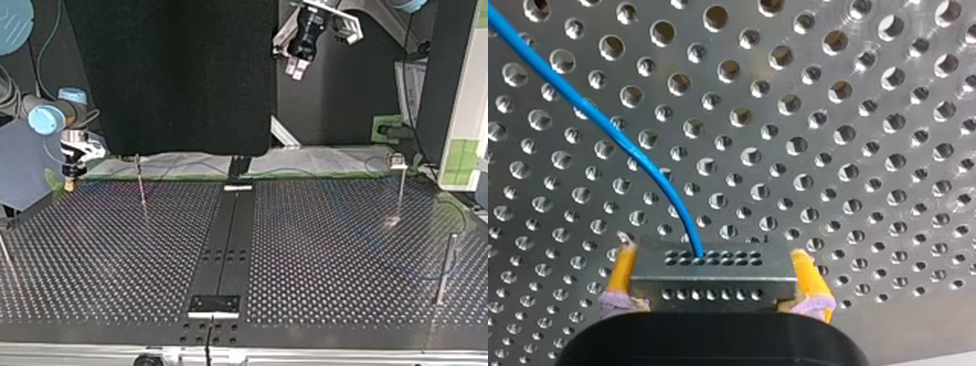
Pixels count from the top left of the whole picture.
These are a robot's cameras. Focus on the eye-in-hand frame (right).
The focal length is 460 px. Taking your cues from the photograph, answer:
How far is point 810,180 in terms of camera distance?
214 mm

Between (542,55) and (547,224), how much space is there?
8.5 cm

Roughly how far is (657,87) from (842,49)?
0.235 feet

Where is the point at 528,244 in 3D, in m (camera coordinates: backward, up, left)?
(-0.229, -0.031, 0.104)

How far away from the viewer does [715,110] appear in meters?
0.19

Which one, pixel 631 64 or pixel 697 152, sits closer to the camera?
pixel 631 64

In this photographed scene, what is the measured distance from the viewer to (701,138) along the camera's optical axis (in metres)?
0.20

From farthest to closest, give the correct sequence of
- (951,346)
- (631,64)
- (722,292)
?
1. (951,346)
2. (631,64)
3. (722,292)

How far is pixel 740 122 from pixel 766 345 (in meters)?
0.13

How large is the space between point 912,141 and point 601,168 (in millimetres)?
135

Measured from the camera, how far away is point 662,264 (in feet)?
0.38

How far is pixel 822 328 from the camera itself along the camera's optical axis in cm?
8.3

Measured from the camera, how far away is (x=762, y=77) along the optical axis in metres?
0.18

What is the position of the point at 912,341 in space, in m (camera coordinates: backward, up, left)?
(-0.284, -0.096, -0.110)

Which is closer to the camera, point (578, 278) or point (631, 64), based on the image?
point (631, 64)

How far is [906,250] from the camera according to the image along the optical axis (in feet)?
0.78

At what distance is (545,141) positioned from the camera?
0.19 metres
